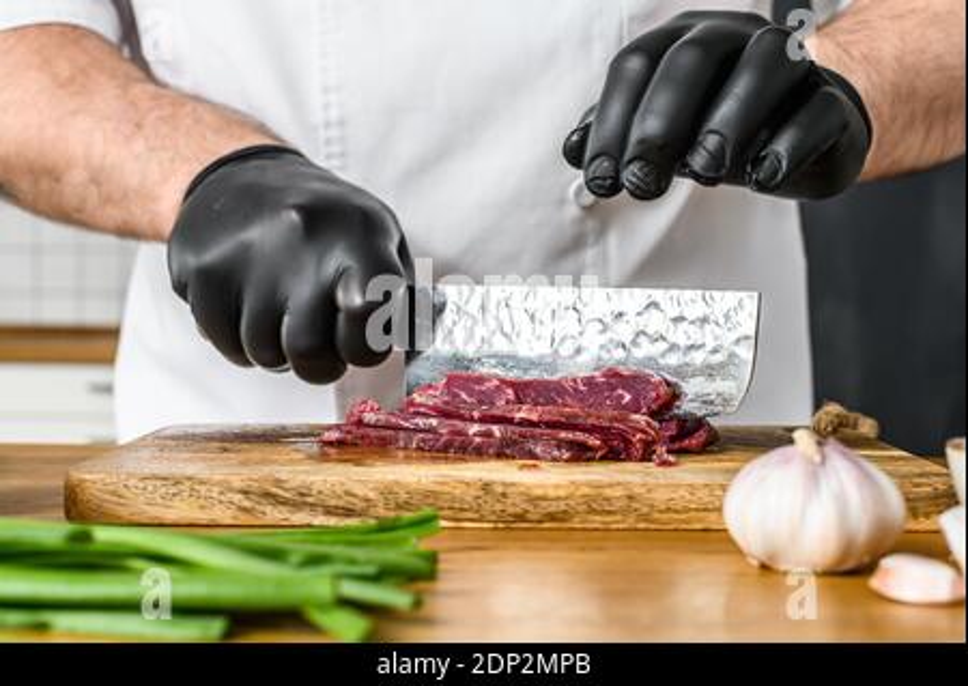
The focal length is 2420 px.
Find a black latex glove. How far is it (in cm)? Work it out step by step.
Pixel: (721, 115)
Edges: (588, 112), (867, 117)
Apparent size = sqrt((867 - 588)^2 + (117 - 112)^2) = 279 px
True size ≈ 13.6 cm
Depth = focal length * true size / apparent size = 2420 * 13.6 / 279 = 118.0 cm
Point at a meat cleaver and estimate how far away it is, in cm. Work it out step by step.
Pixel: (588, 336)
Edges: (416, 327), (756, 345)
Apparent size = sqrt((756 - 416)^2 + (345 - 327)^2) = 340 px
True size ≈ 17.2 cm
Depth = focal length * true size / apparent size = 2420 * 17.2 / 340 = 122.4 cm
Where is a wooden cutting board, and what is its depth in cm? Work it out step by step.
Pixel: (420, 478)
Edges: (72, 478), (949, 484)
Apparent size = sqrt((949 - 72)^2 + (484 - 478)^2) = 877 px
True size ≈ 39.8 cm
Depth = focal length * true size / apparent size = 2420 * 39.8 / 877 = 109.8 cm
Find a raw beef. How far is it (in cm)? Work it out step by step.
Pixel: (534, 420)
Edges: (323, 437), (710, 424)
Apparent size = sqrt((710 - 323)^2 + (437 - 424)^2) = 387 px
True size ≈ 18.9 cm
Depth = focal length * true size / apparent size = 2420 * 18.9 / 387 = 118.2 cm
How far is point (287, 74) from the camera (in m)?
1.345
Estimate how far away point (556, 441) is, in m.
1.155
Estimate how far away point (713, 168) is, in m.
1.165
